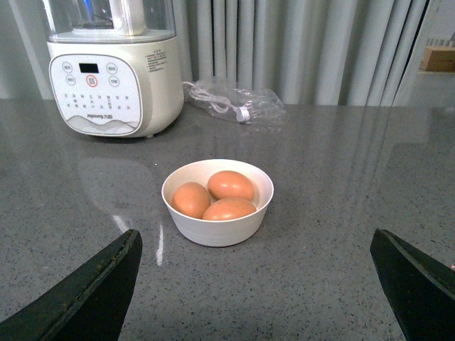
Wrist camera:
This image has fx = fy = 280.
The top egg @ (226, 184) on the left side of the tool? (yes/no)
Yes.
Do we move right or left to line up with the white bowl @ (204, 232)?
Left.
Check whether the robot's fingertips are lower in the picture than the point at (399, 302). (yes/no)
No.
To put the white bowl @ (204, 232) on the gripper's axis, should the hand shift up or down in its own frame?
Down.
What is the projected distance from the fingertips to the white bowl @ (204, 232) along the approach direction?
Roughly 12.9 cm.
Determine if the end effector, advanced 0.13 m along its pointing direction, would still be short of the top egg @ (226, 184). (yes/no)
Yes.
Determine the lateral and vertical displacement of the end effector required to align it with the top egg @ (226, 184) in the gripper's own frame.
Left: 1.0 cm, then down: 10.1 cm.
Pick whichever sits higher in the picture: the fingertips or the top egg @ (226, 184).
The top egg @ (226, 184).
